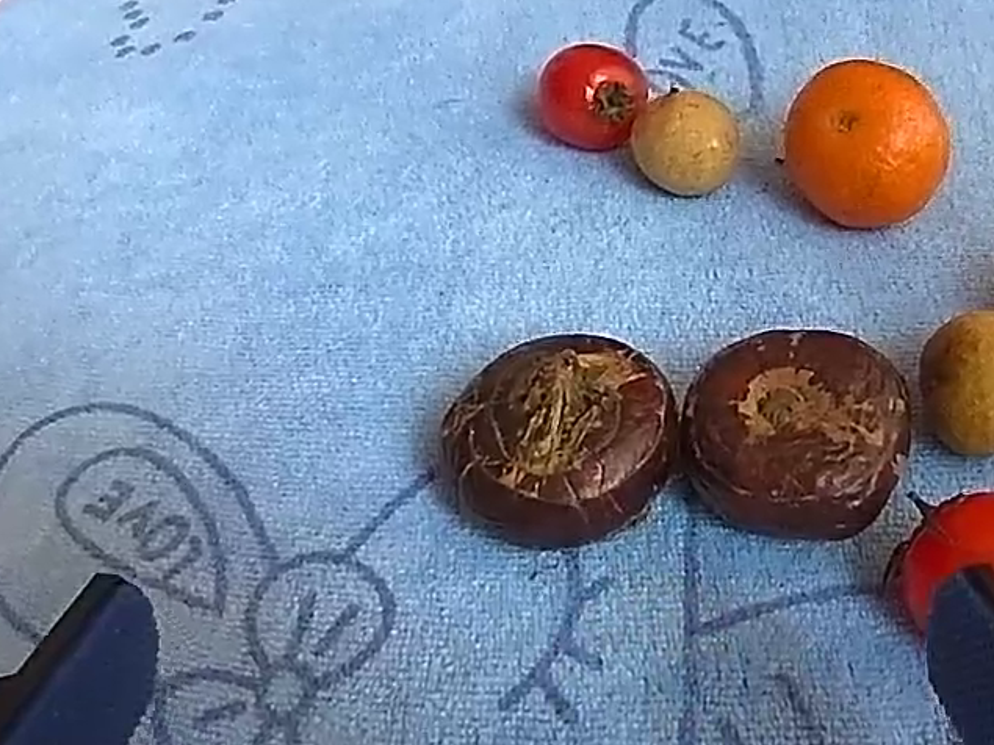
In this frame rotated by 180 degrees, is the small round fruit located at column 684, row 141 to the left or right of the brownish round fruit located at column 982, row 382? Right.
After applying np.flipud to the image, which would appear lower, the brownish round fruit located at column 982, row 382 or the orange located at column 867, row 141? The orange.
Is it true that the brownish round fruit located at column 982, row 382 is anywhere but the left half of the image? Yes.
Scanning the image right to left, which of the small round fruit located at column 684, row 141 or the orange located at column 867, row 141 would the arm reach last? The small round fruit.
On which side should I place a label so it stays clear of the orange located at column 867, row 141, right or left? Left.
